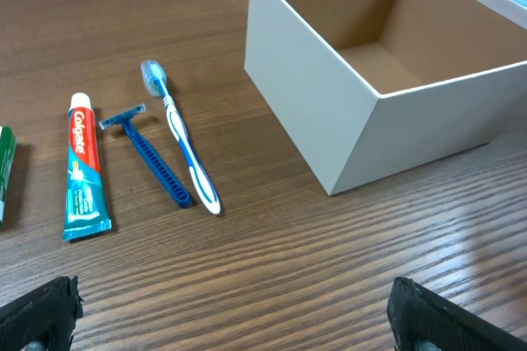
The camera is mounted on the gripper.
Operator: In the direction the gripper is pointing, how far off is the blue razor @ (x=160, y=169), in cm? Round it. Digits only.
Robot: 17
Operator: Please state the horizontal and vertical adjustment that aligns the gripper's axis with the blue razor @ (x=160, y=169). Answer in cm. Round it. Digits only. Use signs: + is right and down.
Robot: [-6, 4]
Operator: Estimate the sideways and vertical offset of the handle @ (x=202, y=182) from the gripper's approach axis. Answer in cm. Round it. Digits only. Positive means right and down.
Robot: [-3, 4]
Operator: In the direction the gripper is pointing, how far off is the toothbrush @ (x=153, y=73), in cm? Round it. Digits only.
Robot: 26
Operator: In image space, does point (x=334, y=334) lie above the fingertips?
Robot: no
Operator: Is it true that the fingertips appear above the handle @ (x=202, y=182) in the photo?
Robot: no
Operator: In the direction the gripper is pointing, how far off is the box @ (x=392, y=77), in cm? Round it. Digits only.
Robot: 30
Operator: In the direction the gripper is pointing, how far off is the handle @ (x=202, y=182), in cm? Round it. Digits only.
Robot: 16
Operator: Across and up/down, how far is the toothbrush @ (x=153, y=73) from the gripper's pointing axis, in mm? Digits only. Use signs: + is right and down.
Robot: [-81, -25]
